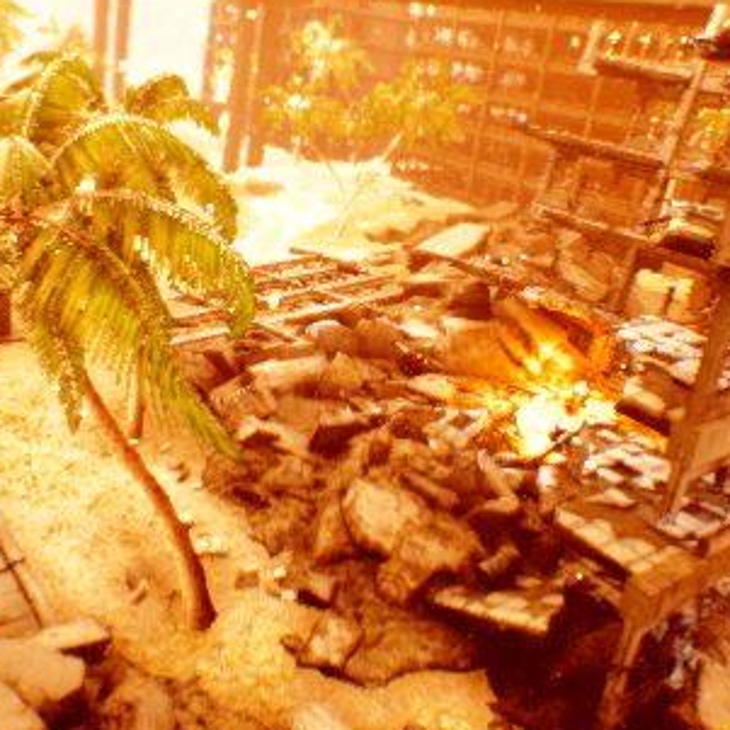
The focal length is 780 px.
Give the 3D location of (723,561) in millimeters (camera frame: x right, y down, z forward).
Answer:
(6541, 3474, 15443)

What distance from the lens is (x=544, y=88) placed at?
2296 inches

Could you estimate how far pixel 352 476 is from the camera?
2056cm

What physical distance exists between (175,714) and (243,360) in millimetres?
16493

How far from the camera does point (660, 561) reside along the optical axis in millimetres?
14657

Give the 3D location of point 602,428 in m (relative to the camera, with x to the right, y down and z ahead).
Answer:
(5.66, 1.37, 19.58)

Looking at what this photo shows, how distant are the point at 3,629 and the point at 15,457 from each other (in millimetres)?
6668

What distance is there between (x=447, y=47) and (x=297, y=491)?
179 ft

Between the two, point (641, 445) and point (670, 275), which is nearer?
point (641, 445)

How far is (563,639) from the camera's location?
58.8 feet

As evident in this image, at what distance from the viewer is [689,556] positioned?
15.0 meters

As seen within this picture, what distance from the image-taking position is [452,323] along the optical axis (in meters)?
30.4

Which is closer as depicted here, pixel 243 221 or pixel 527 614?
pixel 527 614

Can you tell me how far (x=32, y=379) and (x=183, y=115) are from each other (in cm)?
1121

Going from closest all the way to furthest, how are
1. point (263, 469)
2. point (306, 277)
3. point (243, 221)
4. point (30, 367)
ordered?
point (263, 469) → point (30, 367) → point (306, 277) → point (243, 221)

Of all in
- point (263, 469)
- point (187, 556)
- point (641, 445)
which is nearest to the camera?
point (187, 556)

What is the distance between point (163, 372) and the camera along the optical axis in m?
12.1

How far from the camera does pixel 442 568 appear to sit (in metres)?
18.6

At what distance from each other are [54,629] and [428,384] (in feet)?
51.2

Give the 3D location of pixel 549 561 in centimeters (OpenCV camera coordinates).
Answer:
(432, 453, 1975)

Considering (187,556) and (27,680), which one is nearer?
(27,680)

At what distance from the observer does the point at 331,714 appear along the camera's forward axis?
14.6 meters

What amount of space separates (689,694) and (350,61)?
67608 millimetres
